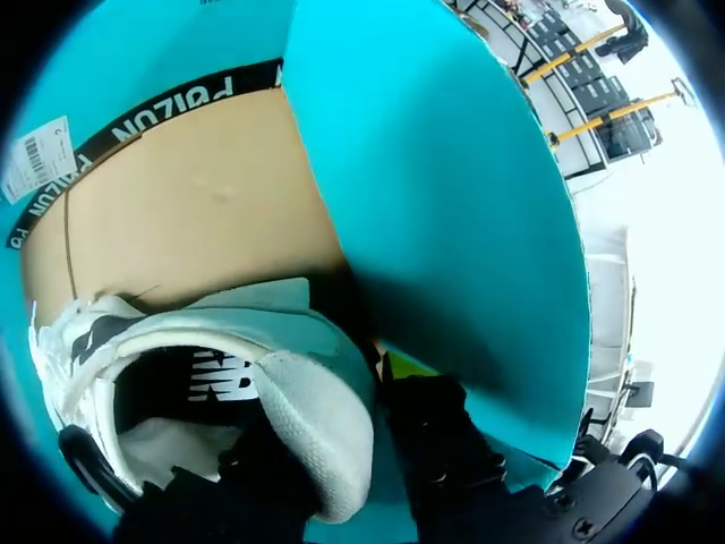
How far is pixel [338, 94] from where the picture was taken?
0.094 m.
At what distance from the camera does pixel [364, 120] appear?
0.088 m.
What is the range offset of pixel [383, 270] behind pixel [463, 316]?
0.042 m.
Pixel [363, 161] or pixel [403, 333], farther from camera?
Pixel [403, 333].
Can you tell how far pixel [222, 183] is from the camera?
0.147 m.
